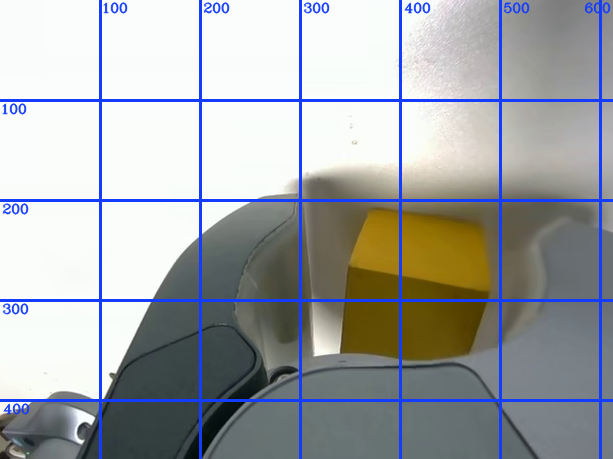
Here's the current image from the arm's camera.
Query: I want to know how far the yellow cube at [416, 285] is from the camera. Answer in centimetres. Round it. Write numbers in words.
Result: eleven centimetres
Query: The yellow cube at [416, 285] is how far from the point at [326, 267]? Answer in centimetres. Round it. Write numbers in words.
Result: six centimetres
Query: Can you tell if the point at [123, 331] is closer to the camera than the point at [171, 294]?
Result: no
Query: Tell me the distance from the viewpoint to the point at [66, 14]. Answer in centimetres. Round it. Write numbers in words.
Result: fifteen centimetres
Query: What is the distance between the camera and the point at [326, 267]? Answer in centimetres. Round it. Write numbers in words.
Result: seventeen centimetres
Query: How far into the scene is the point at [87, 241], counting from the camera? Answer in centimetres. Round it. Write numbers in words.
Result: twenty-one centimetres
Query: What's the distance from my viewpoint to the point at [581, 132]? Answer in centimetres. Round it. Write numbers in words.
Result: twelve centimetres
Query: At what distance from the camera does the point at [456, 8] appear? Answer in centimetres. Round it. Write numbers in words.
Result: eleven centimetres
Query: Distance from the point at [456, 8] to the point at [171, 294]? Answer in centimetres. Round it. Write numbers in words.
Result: eleven centimetres
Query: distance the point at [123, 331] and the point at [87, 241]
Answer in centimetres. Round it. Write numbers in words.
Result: six centimetres
